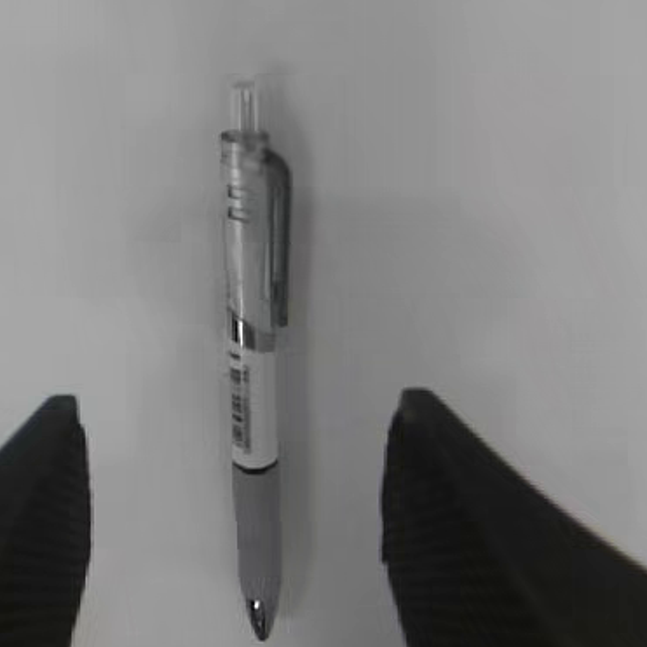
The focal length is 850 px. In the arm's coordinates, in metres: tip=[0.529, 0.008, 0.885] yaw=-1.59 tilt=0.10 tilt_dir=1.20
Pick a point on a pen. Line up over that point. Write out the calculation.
Pen: at (255, 173)
Going straight down, the gripper lands at: (257, 216)
Gap right in the picture ≈ -0.001 m
Gap up in the picture ≈ 0.010 m
Picture right, in the arm's axes = (cos(yaw), sin(yaw)) = (cos(-1.59), sin(-1.59)) = (-0.019, -1.000)
Picture up, in the arm's axes = (-sin(yaw), cos(yaw)) = (1.000, -0.019)
Move = gap right × picture right + gap up × picture up = -0.001 × (-0.019, -1.000) + 0.010 × (1.000, -0.019) = (0.010, 0.001) m
Target = tip + move = (0.529, 0.008) + (0.010, 0.001) = (0.539, 0.009) m
Distance to move = √(0.010² + 0.001²) = 0.010 m
Lined up before the move (within 0.02 m)? 0.010 < 0.02, so yes
